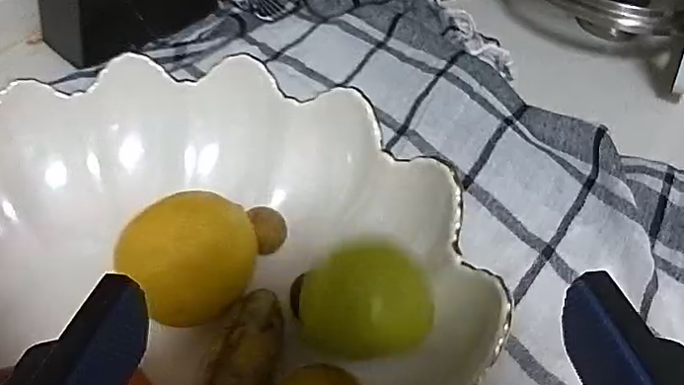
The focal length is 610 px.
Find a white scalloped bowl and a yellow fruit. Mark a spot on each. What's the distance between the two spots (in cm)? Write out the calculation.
White scalloped bowl: at (2, 223), depth ≈ 26.9 cm
Yellow fruit: at (189, 250), depth ≈ 22.6 cm
Difference across the image ≈ 11.5 cm
Depth difference = 26.9 - 22.6 = 4.3 cm
Distance = √(difference across the image² + depth difference²) = √(11.5² + 4.3²) = 12.3 cm
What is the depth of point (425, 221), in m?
0.238
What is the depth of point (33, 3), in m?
0.452
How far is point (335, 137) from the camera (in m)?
0.280
